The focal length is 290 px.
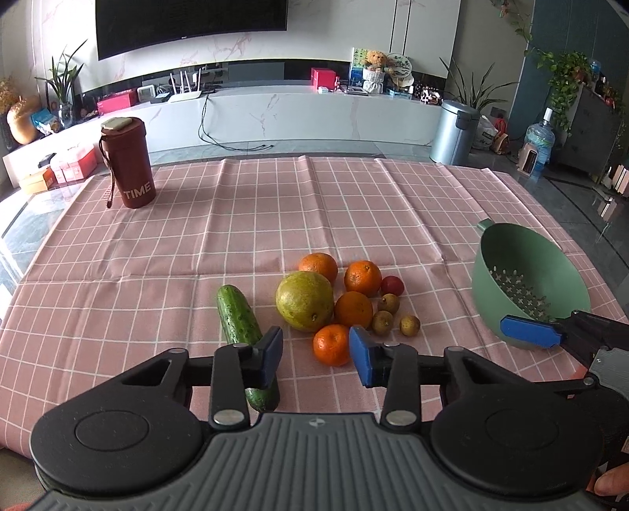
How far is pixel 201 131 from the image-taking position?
1.559m

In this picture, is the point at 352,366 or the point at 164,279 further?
the point at 164,279

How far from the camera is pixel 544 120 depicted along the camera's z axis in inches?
68.58

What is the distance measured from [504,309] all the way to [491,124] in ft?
7.683

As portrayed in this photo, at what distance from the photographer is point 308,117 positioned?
1629 millimetres

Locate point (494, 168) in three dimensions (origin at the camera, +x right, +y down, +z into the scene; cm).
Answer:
(130.7, -68.8, 178.7)

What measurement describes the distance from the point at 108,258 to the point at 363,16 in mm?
1969

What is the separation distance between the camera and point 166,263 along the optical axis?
37.7 cm

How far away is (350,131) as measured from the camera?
1741 millimetres

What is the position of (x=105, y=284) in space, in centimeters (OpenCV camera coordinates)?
(-30.2, 3.2, 34.1)

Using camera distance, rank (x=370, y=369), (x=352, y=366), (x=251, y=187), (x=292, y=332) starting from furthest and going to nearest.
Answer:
(x=251, y=187), (x=292, y=332), (x=352, y=366), (x=370, y=369)

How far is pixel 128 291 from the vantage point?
1.110 ft

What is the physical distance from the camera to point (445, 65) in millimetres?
1648

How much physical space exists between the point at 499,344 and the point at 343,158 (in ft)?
1.650

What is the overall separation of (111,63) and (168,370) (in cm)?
222.5

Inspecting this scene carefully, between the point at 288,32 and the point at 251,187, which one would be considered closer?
the point at 251,187

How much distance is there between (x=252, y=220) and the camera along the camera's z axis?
18.13 inches

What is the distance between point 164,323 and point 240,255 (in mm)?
141

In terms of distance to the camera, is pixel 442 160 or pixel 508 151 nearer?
pixel 442 160

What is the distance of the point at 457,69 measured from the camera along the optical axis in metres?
1.674

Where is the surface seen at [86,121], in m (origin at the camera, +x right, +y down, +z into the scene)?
(-1.504, -0.924, 1.310)

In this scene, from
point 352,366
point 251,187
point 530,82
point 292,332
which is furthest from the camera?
point 530,82

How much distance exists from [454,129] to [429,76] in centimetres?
63.4
